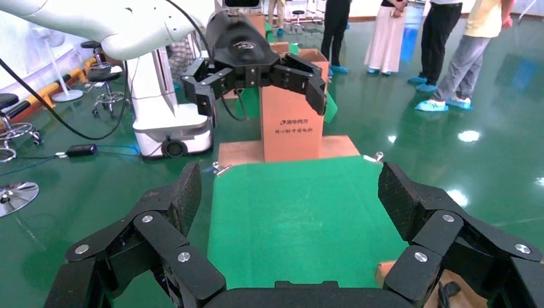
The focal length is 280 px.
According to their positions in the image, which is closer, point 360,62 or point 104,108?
point 104,108

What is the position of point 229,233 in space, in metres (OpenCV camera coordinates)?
(-0.114, 0.201, 0.731)

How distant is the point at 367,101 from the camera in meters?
2.910

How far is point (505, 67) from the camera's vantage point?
3.663 meters

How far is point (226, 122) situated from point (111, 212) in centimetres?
126.1

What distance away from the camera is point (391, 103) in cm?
285.2

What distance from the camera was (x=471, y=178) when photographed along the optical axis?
1.843 metres

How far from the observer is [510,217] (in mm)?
1563

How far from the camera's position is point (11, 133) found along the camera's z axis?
226.8 centimetres

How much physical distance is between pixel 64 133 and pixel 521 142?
3873 millimetres

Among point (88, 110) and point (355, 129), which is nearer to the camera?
point (355, 129)

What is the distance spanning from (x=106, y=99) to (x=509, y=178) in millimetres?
3728

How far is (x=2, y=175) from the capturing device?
79.01 inches

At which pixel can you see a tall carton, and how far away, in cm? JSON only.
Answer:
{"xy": [292, 122], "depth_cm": 163.3}

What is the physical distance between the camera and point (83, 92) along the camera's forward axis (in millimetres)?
3320

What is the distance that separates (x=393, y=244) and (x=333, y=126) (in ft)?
6.140

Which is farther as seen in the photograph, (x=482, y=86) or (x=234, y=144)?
(x=482, y=86)

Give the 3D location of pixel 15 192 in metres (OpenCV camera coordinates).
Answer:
(-1.678, 0.228, 1.802)
